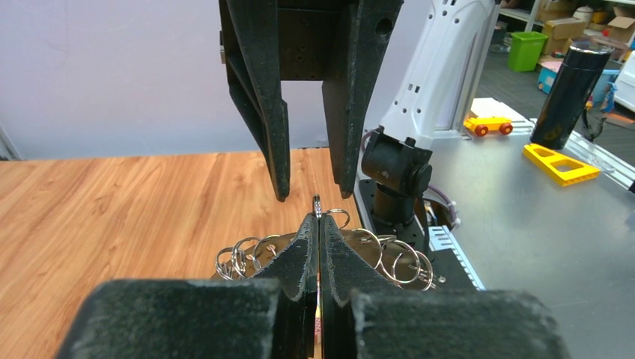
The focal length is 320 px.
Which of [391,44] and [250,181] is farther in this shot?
[391,44]

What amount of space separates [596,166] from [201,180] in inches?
30.97

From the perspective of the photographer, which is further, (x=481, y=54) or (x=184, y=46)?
(x=481, y=54)

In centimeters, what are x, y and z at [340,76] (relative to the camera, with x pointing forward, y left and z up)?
(15.7, -0.8, 5.2)

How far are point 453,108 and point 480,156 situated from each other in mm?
139

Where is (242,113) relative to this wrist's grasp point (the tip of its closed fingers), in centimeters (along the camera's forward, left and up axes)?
(2.5, 4.2, 5.5)

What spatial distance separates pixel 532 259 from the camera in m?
0.458

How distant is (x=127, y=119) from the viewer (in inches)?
27.47

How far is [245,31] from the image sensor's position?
0.416 ft

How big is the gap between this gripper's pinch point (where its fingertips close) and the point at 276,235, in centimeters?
34.0

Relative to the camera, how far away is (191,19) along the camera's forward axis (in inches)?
23.78

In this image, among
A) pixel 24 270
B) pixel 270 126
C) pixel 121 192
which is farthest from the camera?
pixel 121 192

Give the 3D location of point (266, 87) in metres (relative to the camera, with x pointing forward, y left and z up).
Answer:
(0.137, 0.024, 0.041)

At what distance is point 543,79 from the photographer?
3164 millimetres

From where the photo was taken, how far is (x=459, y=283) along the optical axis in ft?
1.372

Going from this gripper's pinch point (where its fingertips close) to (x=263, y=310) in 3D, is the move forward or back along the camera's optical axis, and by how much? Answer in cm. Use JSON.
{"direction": "back", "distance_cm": 11.7}

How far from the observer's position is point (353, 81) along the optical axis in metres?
0.147

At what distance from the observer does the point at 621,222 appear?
0.523 m

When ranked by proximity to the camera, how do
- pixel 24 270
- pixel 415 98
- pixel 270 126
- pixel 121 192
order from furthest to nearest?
1. pixel 121 192
2. pixel 24 270
3. pixel 415 98
4. pixel 270 126

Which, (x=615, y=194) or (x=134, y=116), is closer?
(x=615, y=194)

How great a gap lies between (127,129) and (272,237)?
0.473 meters

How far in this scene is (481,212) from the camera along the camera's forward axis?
21.26 inches

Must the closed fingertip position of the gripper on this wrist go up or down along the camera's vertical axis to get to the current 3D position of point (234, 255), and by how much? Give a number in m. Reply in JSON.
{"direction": "down", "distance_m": 0.079}

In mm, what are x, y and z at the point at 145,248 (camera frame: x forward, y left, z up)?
(466, 257, -96)

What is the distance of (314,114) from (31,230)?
544mm

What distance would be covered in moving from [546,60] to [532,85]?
589mm

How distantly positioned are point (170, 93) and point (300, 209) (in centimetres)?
39.3
